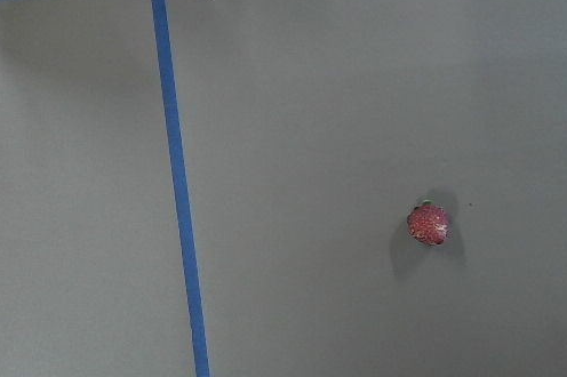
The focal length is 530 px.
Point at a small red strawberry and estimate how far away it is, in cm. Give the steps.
Location: (428, 222)
Opposite edges: (411, 212), (447, 236)
Apparent size = sqrt((447 - 411)^2 + (236 - 212)^2) = 43 px
True size ≈ 3.2 cm
Depth = focal length * true size / apparent size = 530 * 3.2 / 43 = 39.4 cm
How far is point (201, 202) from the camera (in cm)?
40.1
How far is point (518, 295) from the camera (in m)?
0.430
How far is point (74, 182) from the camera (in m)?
0.390
